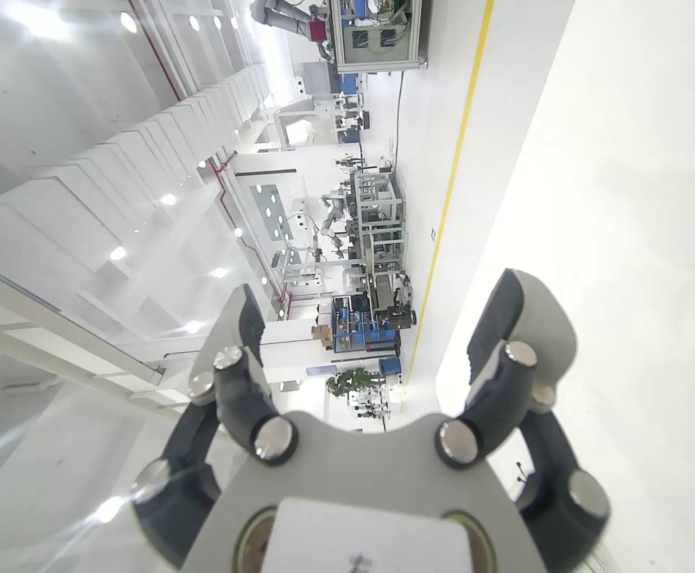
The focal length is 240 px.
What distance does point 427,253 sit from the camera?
3.131m

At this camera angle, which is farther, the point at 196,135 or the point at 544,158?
the point at 196,135

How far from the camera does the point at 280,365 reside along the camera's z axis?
571.4 cm

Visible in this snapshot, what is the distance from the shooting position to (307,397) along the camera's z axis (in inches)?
261.02

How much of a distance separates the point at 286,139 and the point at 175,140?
104.50 inches

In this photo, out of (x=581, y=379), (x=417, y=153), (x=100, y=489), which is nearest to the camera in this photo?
(x=581, y=379)

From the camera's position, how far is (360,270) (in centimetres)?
498.9

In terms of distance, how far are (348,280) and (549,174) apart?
4741mm

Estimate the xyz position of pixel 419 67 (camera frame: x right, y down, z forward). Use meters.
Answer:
(0.549, -2.143, 2.573)

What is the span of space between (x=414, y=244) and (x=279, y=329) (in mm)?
4378

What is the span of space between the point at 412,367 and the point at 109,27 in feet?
23.576

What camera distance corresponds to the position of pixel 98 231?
306.5cm

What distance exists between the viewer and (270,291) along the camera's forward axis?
7081 mm

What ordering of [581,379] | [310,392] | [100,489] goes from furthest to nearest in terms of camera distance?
[310,392]
[100,489]
[581,379]

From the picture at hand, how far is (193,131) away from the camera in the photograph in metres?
4.132

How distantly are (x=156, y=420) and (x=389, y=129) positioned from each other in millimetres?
7363

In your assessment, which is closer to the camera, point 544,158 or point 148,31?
point 544,158

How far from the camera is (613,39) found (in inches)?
7.90

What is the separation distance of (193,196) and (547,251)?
594.0 centimetres

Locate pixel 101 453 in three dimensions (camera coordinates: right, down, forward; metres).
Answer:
(-4.400, 3.062, 3.947)

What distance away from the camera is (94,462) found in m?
3.821

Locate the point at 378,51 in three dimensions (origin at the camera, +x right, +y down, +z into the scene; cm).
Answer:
(9.7, -215.9, 240.4)
